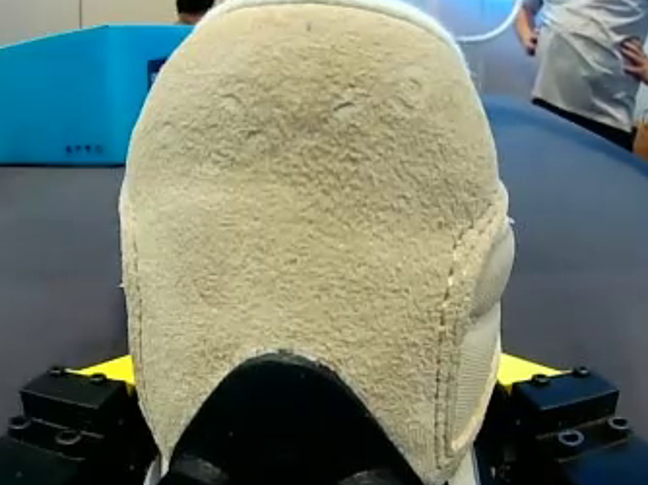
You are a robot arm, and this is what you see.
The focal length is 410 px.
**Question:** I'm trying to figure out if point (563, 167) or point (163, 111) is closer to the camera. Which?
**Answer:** point (163, 111)

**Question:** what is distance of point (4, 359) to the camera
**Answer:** 13.4 centimetres

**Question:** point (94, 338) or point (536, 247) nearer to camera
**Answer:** point (94, 338)

